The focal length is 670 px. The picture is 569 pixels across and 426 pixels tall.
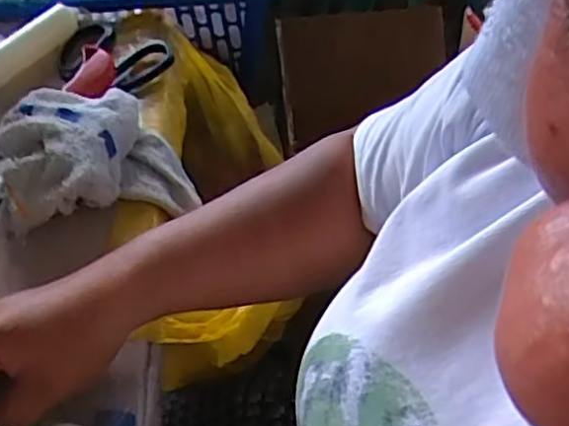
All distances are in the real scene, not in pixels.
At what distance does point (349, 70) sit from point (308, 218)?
2.333 ft

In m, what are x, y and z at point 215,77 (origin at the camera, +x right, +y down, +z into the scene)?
(-0.067, -0.133, 0.653)

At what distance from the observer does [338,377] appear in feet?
0.95

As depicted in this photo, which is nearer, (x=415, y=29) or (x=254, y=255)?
(x=254, y=255)

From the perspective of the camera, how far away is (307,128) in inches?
42.11

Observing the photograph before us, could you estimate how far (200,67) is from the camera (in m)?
0.65

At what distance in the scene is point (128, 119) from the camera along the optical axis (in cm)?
49.6

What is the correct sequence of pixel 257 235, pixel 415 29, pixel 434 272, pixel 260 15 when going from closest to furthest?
pixel 434 272
pixel 257 235
pixel 260 15
pixel 415 29

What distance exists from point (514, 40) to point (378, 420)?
0.16 metres

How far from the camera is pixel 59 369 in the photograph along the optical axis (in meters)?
0.34

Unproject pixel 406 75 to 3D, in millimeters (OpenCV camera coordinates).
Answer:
(213, -240, 1176)

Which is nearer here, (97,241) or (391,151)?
(391,151)

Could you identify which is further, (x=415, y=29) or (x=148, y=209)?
(x=415, y=29)

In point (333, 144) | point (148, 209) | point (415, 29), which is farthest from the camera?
point (415, 29)

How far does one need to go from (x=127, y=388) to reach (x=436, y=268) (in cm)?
21.7

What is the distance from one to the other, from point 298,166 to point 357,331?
166 millimetres

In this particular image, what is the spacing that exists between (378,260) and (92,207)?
0.24 meters

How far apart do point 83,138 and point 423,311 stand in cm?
29.1

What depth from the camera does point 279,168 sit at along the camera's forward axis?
1.430 ft

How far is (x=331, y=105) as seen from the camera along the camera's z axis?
3.521 feet

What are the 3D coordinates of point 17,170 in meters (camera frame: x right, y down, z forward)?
(-0.179, -0.029, 0.442)

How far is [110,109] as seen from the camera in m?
0.49

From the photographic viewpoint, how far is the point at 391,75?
1.15 meters
